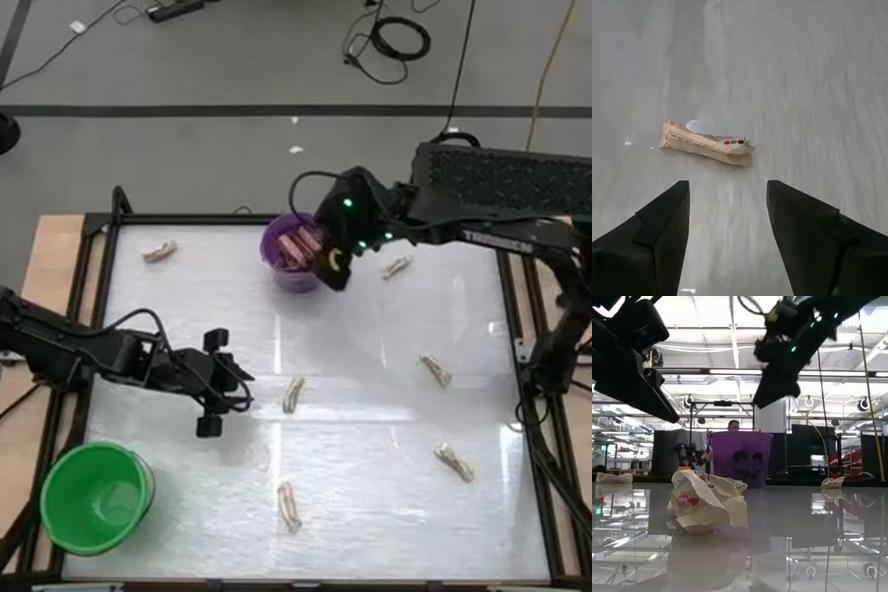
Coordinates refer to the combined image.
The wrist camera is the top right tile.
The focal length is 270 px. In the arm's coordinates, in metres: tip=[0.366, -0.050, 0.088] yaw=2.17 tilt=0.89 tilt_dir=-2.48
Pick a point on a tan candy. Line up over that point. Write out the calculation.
Tan candy: pixel (706, 143)
Spot straight below the gripper: (729, 242)
Offset right in the picture ~ -0.013 m
Offset up in the picture ~ 0.067 m
Picture right, in the arm's axes = (cos(yaw), sin(yaw)) = (cos(2.17), sin(2.17)) = (-0.564, 0.826)
Picture up, in the arm's axes = (-sin(yaw), cos(yaw)) = (-0.826, -0.564)
Move = offset right * picture right + offset up * picture up = -0.013 * (-0.564, 0.826) + 0.067 * (-0.826, -0.564) = (-0.048, -0.049) m
Goal = tip + move = (0.366, -0.050) + (-0.048, -0.049) = (0.318, -0.099) m
Distance to move = sqrt((-0.048)**2 + (-0.049)**2) = 0.069 m
Already lined up (within 0.02 m)? 0.069 >= 0.02, so no
